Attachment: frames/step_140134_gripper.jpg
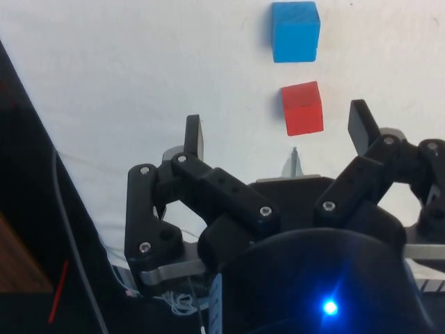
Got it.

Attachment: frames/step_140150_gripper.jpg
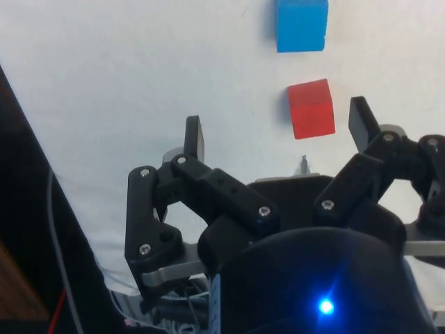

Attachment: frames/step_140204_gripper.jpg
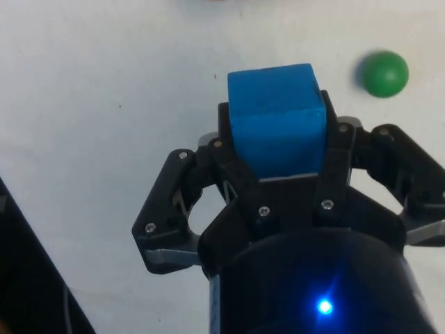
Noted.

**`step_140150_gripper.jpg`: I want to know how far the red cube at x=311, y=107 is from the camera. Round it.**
19 inches

